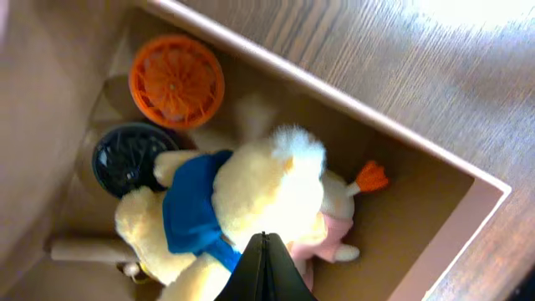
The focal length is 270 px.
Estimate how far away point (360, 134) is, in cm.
20.2
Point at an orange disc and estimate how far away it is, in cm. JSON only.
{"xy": [178, 81], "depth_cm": 15.4}
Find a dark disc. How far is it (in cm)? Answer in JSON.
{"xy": [125, 159], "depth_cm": 15.9}
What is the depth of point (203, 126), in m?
0.19
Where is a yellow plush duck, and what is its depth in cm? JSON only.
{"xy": [267, 188], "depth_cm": 10.9}
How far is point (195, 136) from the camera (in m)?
0.19
